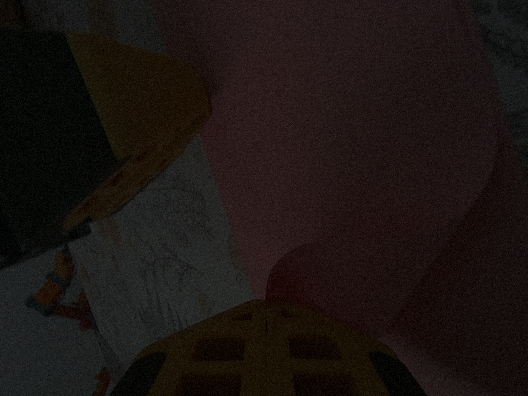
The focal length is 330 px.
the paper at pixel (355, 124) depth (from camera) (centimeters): 7.5
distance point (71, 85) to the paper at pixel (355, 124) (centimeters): 7.2
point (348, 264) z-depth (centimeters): 7.5
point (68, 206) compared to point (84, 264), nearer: point (68, 206)
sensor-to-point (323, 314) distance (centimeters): 8.0
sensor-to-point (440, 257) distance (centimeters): 6.4
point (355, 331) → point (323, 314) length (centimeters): 1.0
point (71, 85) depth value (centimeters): 8.2
